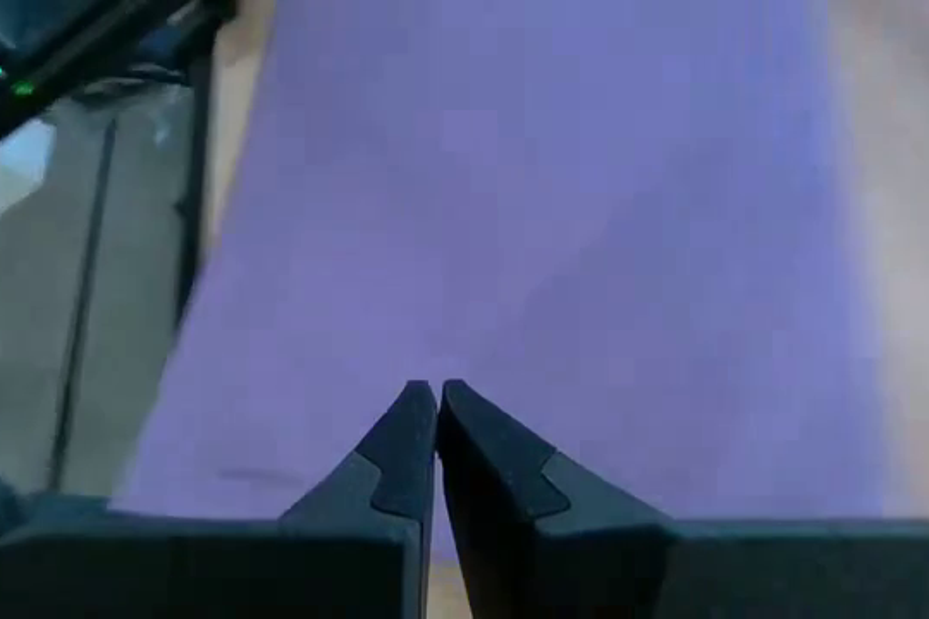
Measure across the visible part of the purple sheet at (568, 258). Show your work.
True span: about 23.7 cm
Edges: (214, 258), (847, 258)
Span in pixels = 847 - 214 = 633 px
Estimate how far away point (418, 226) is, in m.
0.214
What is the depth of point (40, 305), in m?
1.840
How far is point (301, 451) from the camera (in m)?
0.200
